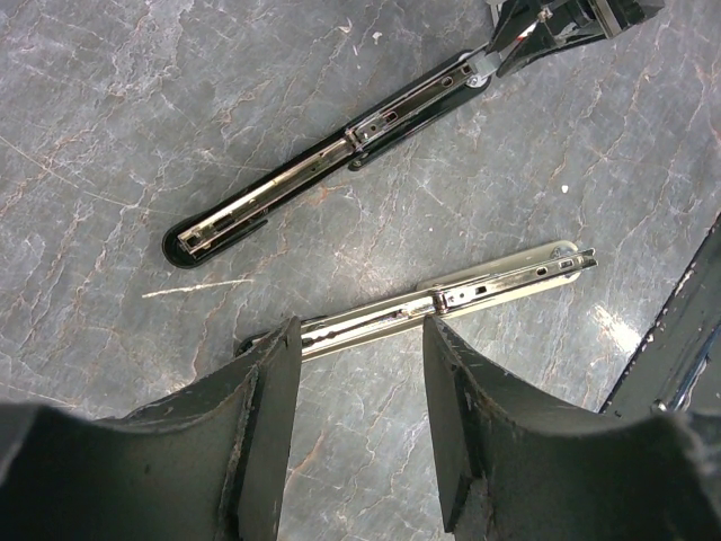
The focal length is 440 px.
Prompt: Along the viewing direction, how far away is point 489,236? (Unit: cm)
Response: approx. 35.7 cm

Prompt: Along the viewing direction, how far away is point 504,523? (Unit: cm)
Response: approx. 7.0 cm

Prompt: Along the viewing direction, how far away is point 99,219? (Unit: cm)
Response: approx. 27.4 cm

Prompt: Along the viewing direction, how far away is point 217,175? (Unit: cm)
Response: approx. 29.7 cm

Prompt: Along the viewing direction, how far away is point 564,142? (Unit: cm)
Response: approx. 38.8 cm

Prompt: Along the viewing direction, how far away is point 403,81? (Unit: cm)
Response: approx. 34.4 cm

